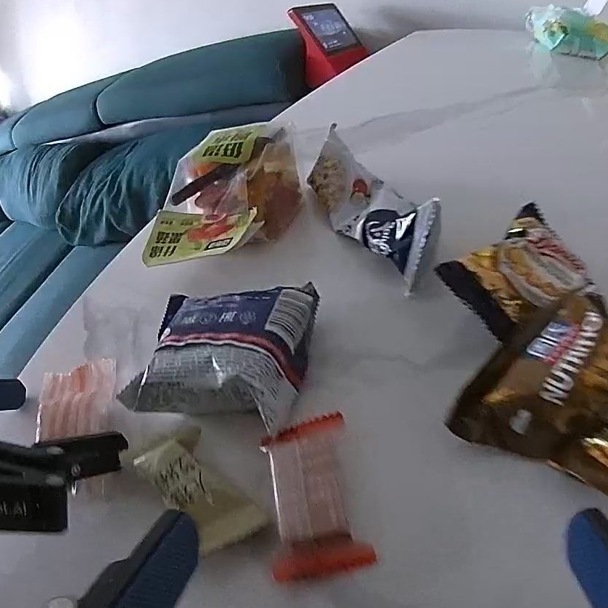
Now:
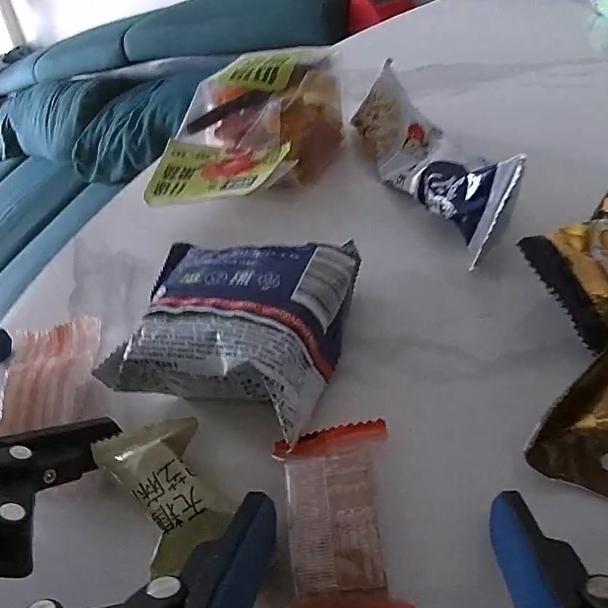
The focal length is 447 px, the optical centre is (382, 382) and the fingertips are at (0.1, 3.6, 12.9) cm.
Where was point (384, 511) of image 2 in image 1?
[346, 479]
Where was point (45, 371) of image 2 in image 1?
[73, 403]
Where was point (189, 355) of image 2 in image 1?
[192, 375]
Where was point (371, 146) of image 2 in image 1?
[324, 201]
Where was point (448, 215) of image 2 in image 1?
[385, 254]
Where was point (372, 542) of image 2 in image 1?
[337, 503]
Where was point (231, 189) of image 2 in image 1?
[212, 249]
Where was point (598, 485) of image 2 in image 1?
[515, 447]
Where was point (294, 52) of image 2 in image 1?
[254, 127]
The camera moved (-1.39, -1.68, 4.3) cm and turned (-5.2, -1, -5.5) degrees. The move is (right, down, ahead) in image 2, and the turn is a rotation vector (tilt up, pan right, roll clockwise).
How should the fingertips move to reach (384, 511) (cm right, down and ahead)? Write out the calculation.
Match in image 1: (346, 479)
Lens distortion: small
Without the rotation = (346, 479) rotated by (5.2, 1, 5.5) degrees = (347, 434)
Shift in y = 434 - 511 = -77 px
Pixels from centre = 434 - 382 = 52 px
Depth = (focal length * move down - pixels from centre * move ahead) / shift = (447 * (-1.68) - 52 * 4.3) / (-77) = (-750.96 - 223.6) / (-77) = -974.56 / (-77) = 12.7 cm
Right of the camera = (x - centre x) * depth / focal length = (384 - 382) * 12.7 / 447 = 0.1 cm
Down from the camera = (y - centre y) * depth / focal length = (511 - 382) * 12.7 / 447 = 3.7 cm
From the fingertips = (right, down, depth) - fingertips = (0.1, 3.7, 12.7) - (0.1, 3.6, 12.9) = (0.0, 0.1, -0.2) cm
Between the fingers? yes
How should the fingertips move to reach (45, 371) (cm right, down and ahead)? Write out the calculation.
Match in image 1: (73, 403)
Lens distortion: too large to triangulate
Depth ≈ 14.0 cm
Right of the camera ≈ -13.4 cm
Down from the camera ≈ -0.5 cm
From the fingertips = (right, down, depth) - fingertips = (-13.4, -0.5, 14.0) - (0.1, 3.6, 12.9) = (-13.5, -4.1, 1.1) cm
Between the fingers? no
